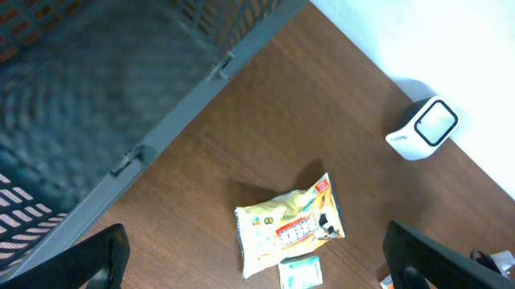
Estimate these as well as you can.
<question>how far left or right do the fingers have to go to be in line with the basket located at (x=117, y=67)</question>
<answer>left 233 millimetres</answer>
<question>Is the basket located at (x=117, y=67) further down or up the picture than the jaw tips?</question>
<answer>up</answer>
